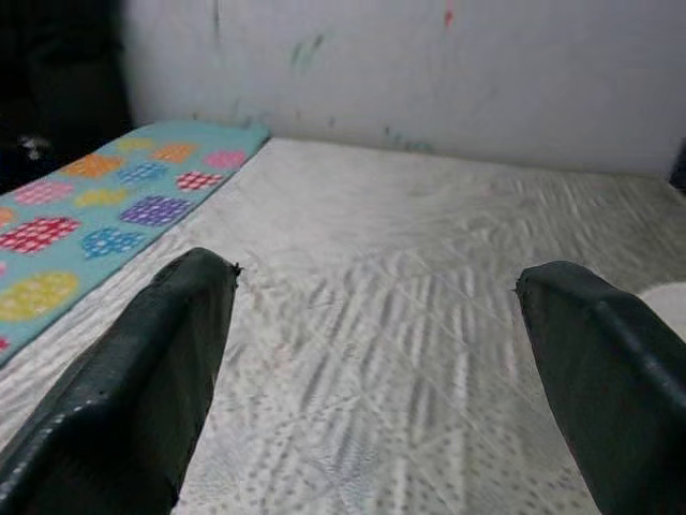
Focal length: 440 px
pixel (459,231) depth (m) = 0.98
camera range to pixel (185,227) (m) = 0.96
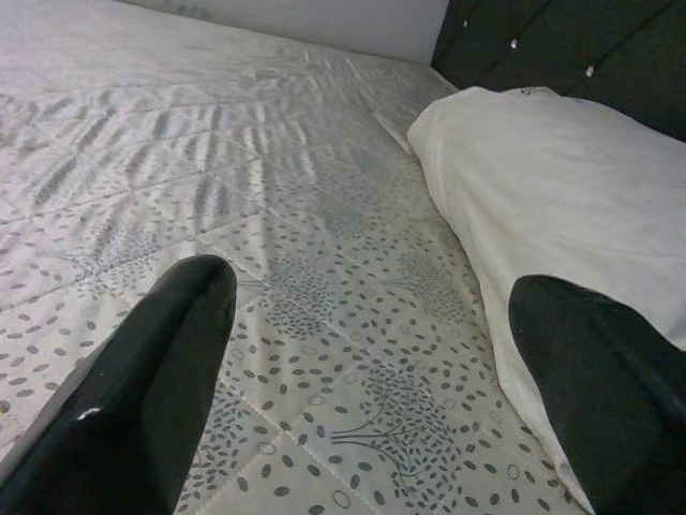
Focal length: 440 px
pixel (393,107) depth (m) = 0.95
camera range to pixel (131,332) (m) = 0.07
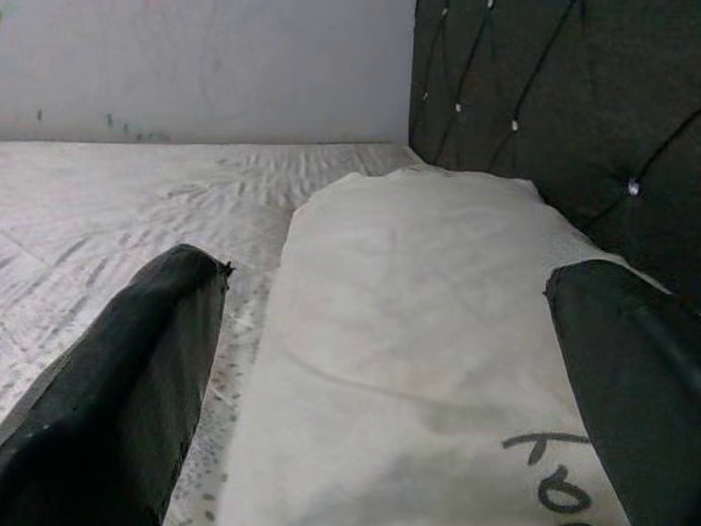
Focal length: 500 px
pixel (570,502) depth (m) = 0.19
camera range to pixel (513,232) (m) = 0.38
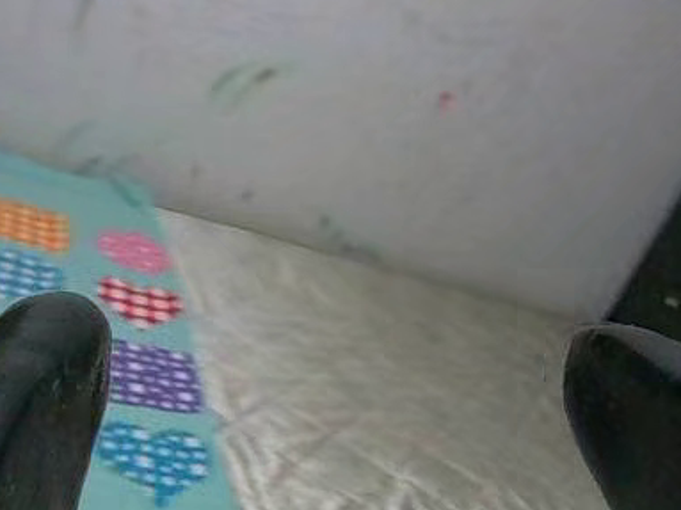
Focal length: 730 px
pixel (123,443) depth (m) = 0.71
camera range to pixel (454,494) (m) = 0.89
